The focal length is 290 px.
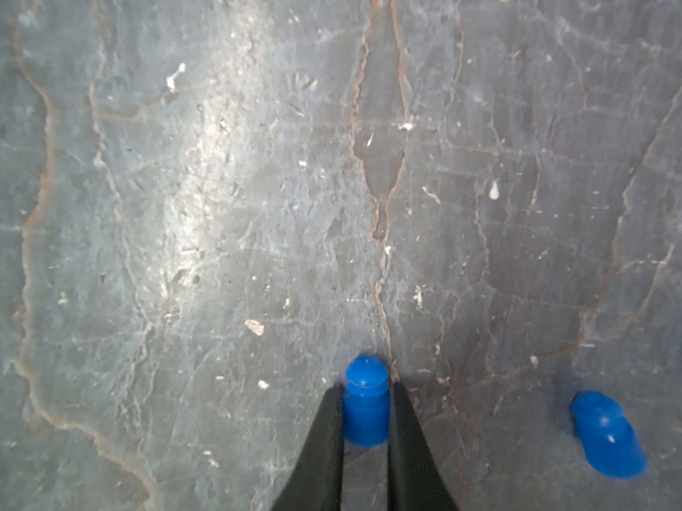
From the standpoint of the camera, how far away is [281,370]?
10.0cm

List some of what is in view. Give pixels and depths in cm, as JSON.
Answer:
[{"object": "stopper", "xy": [367, 405], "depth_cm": 8.9}]

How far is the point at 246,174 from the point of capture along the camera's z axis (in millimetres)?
91

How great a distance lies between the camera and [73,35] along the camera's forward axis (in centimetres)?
8.6

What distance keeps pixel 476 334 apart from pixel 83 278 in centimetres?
13.0

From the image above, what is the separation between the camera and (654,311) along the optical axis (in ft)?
0.32

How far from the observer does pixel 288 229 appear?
93mm

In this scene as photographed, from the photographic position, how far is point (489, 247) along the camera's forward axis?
9.3 cm

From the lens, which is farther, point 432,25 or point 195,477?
point 195,477

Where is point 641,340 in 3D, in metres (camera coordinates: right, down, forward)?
(0.109, 0.029, 0.097)

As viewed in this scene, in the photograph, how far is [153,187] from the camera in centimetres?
9.2

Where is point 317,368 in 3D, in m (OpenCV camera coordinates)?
(-0.008, 0.036, 0.100)

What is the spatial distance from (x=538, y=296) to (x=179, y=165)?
0.12 meters

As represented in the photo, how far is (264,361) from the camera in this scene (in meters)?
0.10

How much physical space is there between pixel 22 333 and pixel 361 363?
0.357ft

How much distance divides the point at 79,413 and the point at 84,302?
0.118 ft

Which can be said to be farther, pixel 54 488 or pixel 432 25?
pixel 54 488
